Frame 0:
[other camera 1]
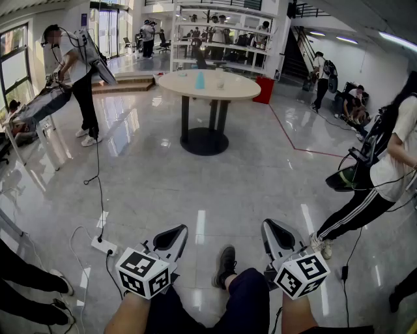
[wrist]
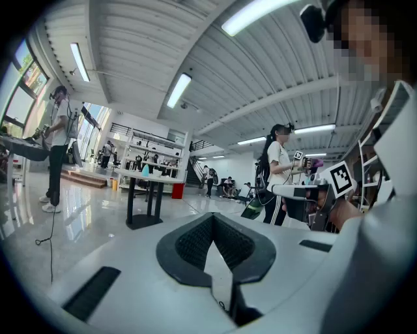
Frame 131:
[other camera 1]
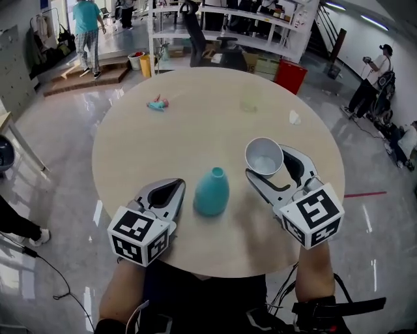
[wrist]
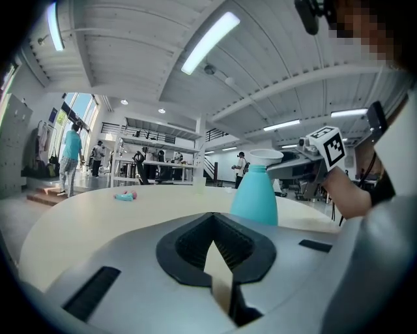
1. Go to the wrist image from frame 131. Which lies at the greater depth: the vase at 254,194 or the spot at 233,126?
the spot at 233,126
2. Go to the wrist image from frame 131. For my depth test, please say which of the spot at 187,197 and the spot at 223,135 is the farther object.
the spot at 223,135
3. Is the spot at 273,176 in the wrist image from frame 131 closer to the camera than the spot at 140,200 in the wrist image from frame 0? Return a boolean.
true
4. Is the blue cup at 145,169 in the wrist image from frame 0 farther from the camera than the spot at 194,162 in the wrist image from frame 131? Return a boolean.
false
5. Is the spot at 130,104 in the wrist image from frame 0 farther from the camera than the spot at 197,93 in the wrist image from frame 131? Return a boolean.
true
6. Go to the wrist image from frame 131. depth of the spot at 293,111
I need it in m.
approximately 2.31 m
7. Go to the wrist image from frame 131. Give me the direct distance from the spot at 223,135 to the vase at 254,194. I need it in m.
approximately 5.49 m
